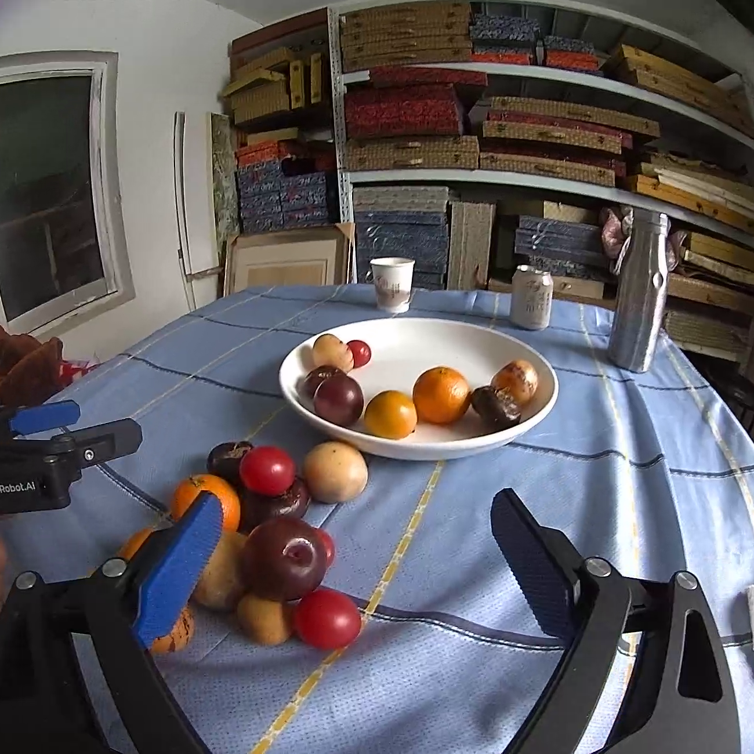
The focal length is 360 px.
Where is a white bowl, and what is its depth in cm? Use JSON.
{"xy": [409, 347], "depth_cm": 41.9}
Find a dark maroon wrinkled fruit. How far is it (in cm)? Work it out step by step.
Location: (338, 399)
Edges: (318, 388), (362, 410)
Span in pixels = √((362 − 318)² + (410 − 388)²) = 49 px
Physical span ≈ 3.9 cm
Depth = focal length × physical span ÷ span in pixels = 360 × 3.9 ÷ 49 = 28.7 cm
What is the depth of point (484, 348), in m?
0.391
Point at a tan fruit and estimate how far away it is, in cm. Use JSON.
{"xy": [218, 590], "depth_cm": 14.7}
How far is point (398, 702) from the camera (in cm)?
11.3
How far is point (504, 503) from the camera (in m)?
0.101
